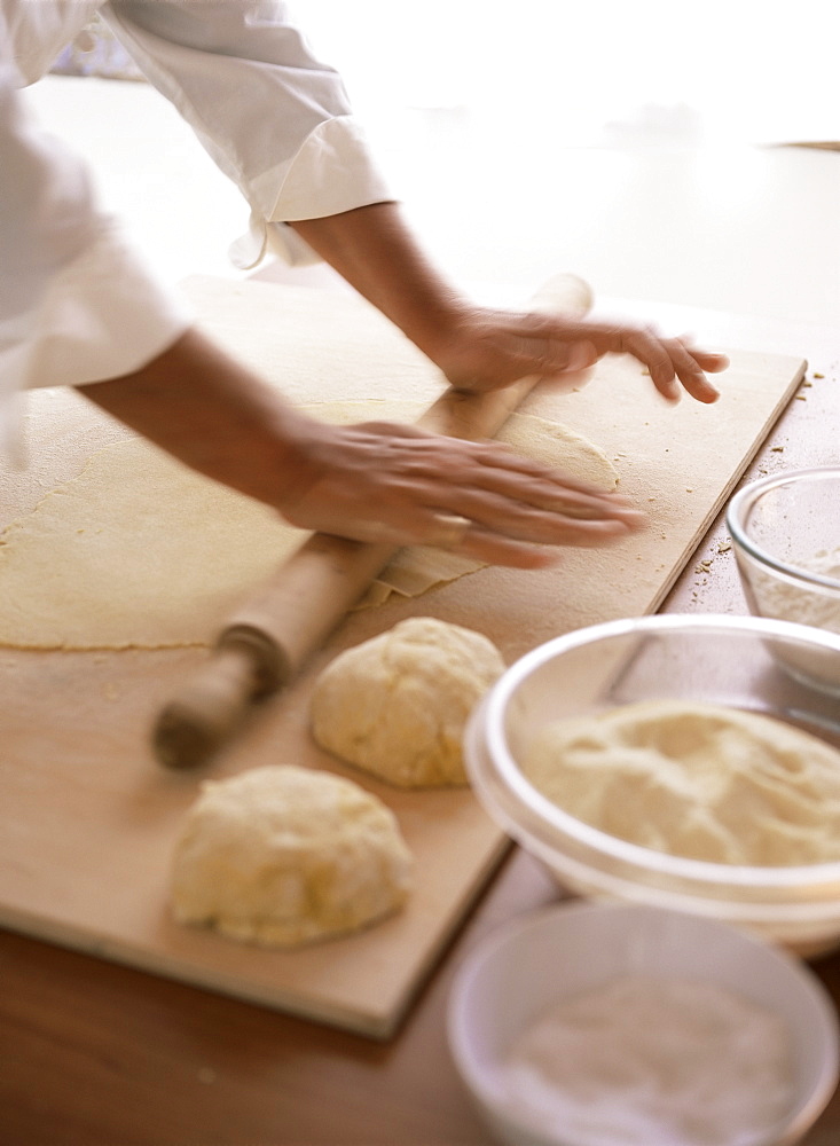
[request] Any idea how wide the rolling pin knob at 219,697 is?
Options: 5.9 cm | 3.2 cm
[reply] 3.2 cm
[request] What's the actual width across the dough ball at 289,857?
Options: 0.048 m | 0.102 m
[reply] 0.102 m
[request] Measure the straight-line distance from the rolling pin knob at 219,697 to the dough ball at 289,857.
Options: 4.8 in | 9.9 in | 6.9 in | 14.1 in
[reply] 4.8 in
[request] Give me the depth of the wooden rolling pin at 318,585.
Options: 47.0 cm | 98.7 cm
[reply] 98.7 cm
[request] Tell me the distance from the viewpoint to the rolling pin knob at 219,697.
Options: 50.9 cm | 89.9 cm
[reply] 89.9 cm
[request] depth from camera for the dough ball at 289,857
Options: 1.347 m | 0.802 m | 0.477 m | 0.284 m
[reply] 0.802 m
